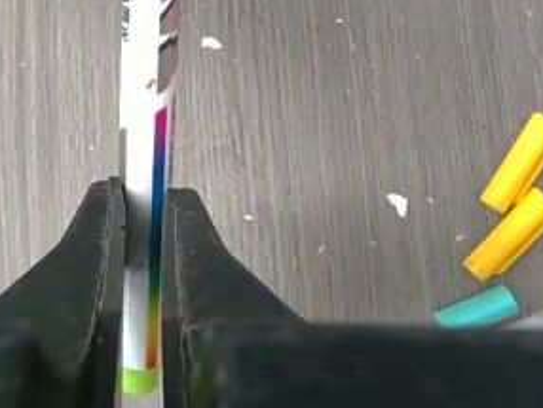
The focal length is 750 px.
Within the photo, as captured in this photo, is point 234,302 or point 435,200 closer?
point 234,302

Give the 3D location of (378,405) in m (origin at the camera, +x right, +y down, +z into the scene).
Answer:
(0.004, 0.009, 0.035)

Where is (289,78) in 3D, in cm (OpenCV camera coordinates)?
(0.8, -5.5, 33.0)

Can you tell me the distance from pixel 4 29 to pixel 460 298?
23.7cm

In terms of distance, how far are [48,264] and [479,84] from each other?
26.2 centimetres

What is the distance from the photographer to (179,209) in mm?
126

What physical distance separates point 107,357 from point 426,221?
254 millimetres

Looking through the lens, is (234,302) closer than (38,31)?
Yes

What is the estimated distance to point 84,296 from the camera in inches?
3.48

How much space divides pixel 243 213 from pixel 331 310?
0.054 meters

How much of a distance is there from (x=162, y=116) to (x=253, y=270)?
0.657 ft

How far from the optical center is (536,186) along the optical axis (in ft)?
1.060

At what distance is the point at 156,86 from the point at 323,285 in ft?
0.682

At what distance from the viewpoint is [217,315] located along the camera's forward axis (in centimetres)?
8.5

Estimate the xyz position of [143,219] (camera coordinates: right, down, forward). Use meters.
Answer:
(-0.024, 0.003, 0.140)

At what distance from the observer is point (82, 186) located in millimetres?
334

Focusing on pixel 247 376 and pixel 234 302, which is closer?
pixel 247 376

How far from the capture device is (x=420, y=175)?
0.326m

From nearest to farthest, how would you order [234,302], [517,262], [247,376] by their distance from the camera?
[247,376]
[234,302]
[517,262]

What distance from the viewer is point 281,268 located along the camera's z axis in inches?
12.91

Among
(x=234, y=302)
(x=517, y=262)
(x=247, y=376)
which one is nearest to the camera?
(x=247, y=376)

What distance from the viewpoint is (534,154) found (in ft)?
1.027

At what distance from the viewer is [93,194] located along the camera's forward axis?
13.4 centimetres
